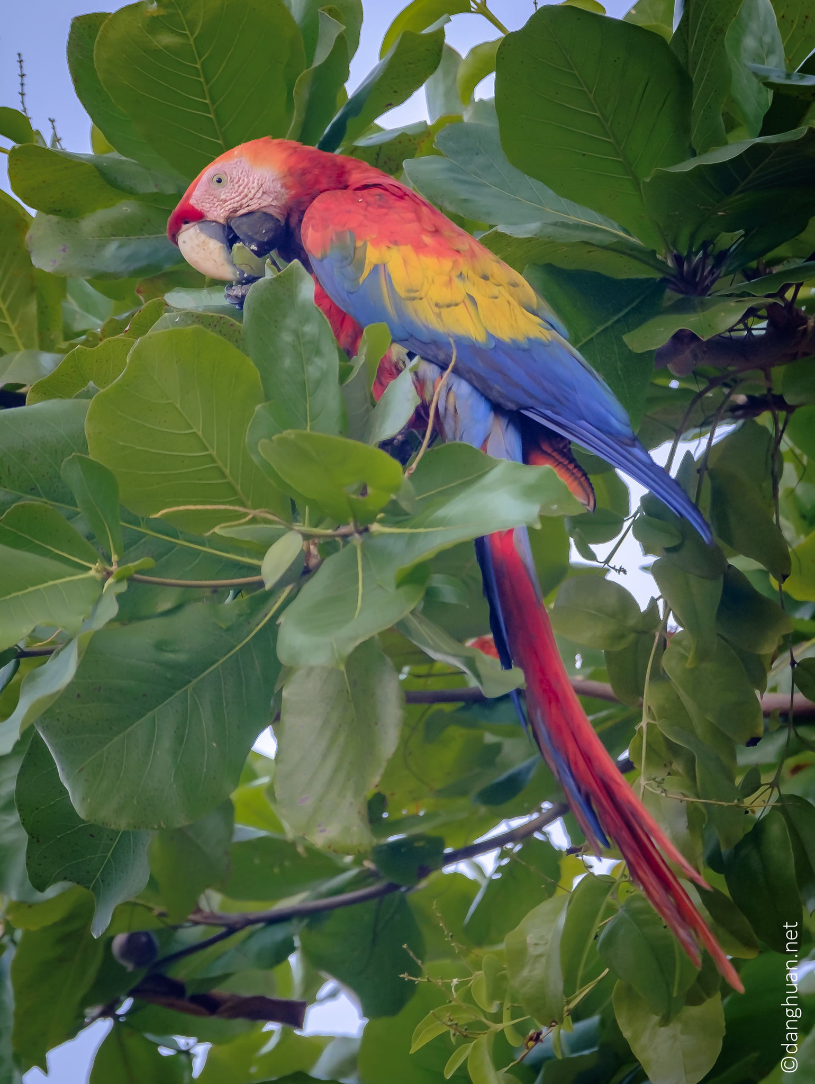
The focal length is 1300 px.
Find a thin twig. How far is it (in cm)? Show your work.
Pixel: (195, 582)
Opposite edges: (128, 578), (261, 582)
Span in pixels = √((261 − 128)² + (582 − 578)²) = 133 px
Physical span ≈ 9.8 cm
Depth = focal length × physical span ÷ span in pixels = 1300 × 9.8 ÷ 133 = 95.8 cm
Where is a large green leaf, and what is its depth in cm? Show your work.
Pixel: (411, 541)
Opposite edges: (279, 649), (548, 467)
Span in pixels = √((548 − 279)² + (649 − 467)²) = 325 px
Physical span ≈ 21.4 cm
Depth = focal length × physical span ÷ span in pixels = 1300 × 21.4 ÷ 325 = 85.6 cm
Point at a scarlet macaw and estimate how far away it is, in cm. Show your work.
Pixel: (473, 405)
Opposite edges: (279, 139), (740, 984)
Span in pixels = √((740 − 279)² + (984 − 139)²) = 963 px
Physical span ≈ 82.0 cm
Depth = focal length × physical span ÷ span in pixels = 1300 × 82.0 ÷ 963 = 110.7 cm
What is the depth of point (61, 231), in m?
1.31
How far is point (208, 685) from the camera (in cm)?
97.5
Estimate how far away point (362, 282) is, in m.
1.14
